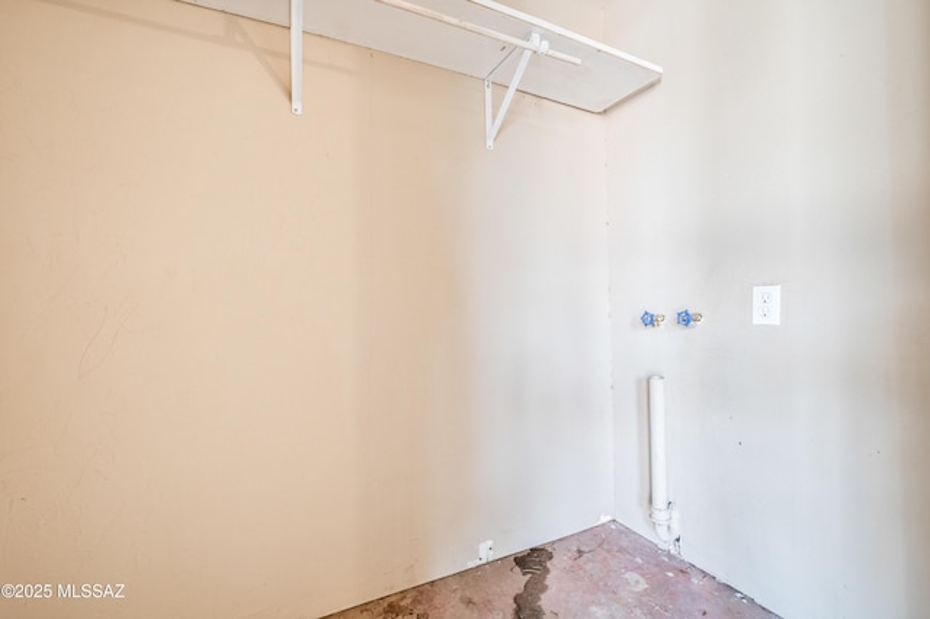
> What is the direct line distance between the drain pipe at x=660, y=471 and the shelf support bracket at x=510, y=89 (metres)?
1.156 metres
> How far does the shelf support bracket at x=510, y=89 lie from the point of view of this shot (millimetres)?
1235 millimetres
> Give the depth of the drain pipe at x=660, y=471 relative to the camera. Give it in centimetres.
131.4 centimetres
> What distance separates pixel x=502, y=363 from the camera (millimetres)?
1327 millimetres
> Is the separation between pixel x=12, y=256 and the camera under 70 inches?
yep
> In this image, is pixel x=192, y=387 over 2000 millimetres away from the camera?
nope
